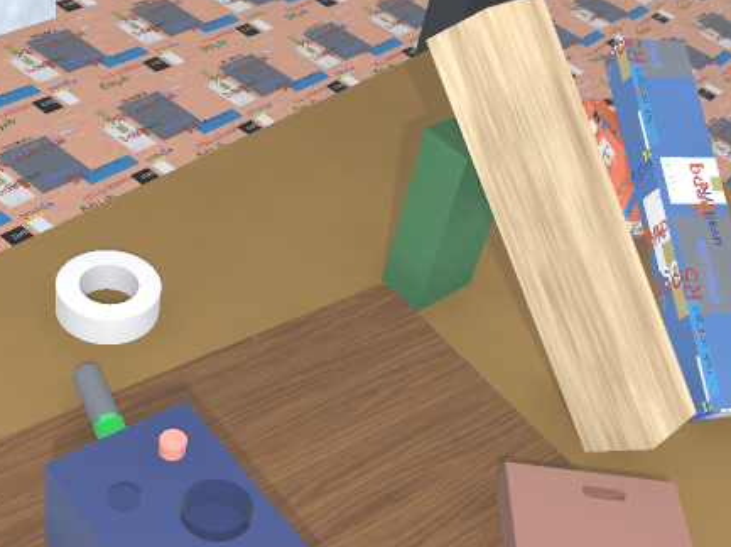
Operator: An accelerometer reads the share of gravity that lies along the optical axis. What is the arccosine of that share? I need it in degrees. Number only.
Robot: 49
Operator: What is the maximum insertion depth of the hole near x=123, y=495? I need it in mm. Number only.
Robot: 3
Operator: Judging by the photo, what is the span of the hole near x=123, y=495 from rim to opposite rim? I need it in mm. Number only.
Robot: 15
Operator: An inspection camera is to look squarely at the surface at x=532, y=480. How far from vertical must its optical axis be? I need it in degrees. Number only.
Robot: 0
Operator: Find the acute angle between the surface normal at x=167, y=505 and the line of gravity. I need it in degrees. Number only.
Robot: 0
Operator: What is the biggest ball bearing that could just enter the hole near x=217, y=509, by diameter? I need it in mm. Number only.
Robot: 31
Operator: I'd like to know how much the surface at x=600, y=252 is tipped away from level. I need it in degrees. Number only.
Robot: 41
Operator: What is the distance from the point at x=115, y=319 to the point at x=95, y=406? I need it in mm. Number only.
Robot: 57
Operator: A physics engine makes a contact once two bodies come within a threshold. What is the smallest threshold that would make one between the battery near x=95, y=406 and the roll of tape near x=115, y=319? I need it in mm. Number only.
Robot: 27
